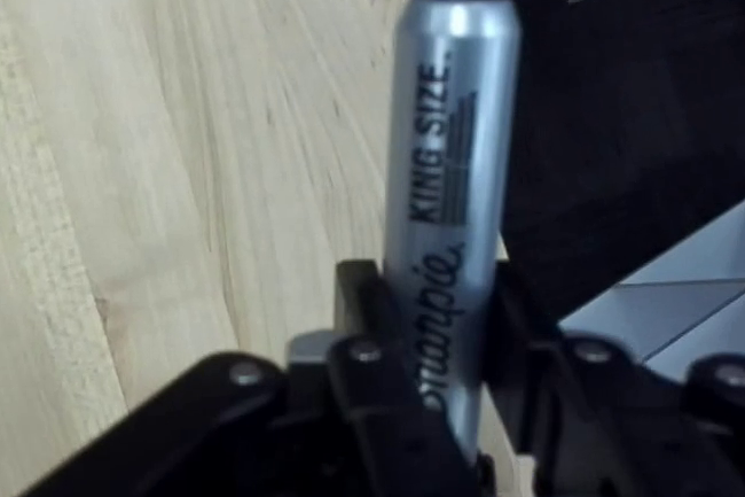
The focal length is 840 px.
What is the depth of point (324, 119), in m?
0.306
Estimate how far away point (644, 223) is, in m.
1.315
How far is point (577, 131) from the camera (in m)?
1.302
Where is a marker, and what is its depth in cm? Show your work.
Location: (455, 46)
Endpoints: (386, 218), (499, 230)
Apparent size = sqrt((499 - 386)**2 + (230 - 218)**2) = 114 px
True size ~ 2.1 cm
Depth = focal length * true size / apparent size = 840 * 2.1 / 114 = 15.5 cm
